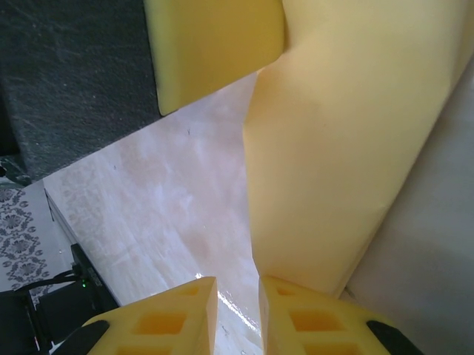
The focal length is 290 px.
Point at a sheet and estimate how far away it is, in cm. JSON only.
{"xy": [333, 148], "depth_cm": 7.3}
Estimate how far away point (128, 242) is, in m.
0.24
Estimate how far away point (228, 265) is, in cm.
13.2
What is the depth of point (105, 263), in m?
0.33
